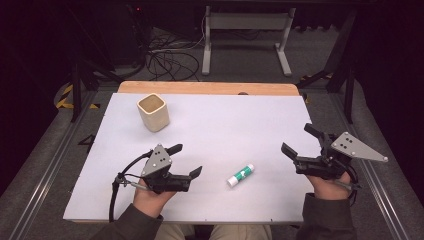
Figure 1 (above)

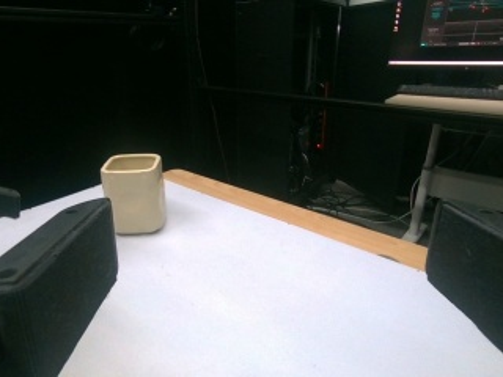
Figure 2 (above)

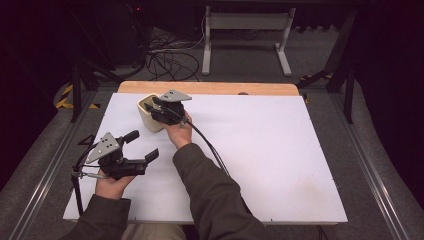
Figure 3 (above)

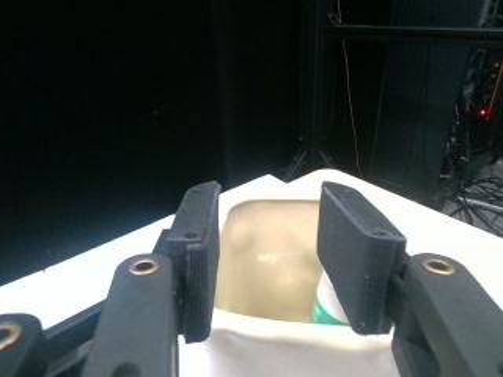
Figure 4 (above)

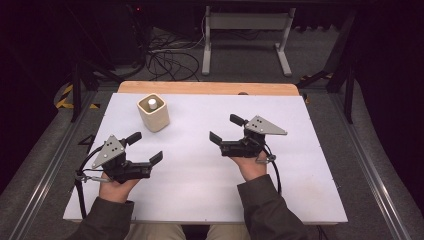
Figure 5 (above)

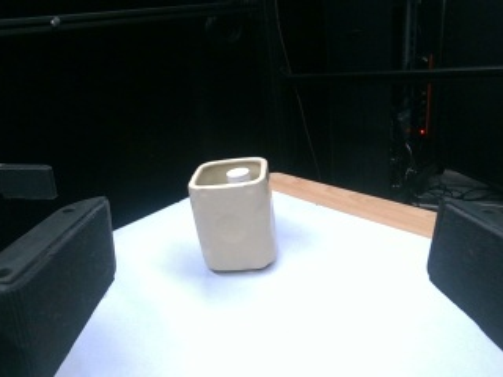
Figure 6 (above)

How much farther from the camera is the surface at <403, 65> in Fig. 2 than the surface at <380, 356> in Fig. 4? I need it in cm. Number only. 151.1
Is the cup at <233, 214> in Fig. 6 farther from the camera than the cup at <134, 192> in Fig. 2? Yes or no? no
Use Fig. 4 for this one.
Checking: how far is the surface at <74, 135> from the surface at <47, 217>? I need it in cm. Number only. 24.0
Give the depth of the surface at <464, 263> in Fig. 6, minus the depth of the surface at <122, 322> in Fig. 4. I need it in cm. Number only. 3.7
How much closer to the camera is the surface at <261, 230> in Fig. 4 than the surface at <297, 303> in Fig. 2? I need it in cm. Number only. 22.4
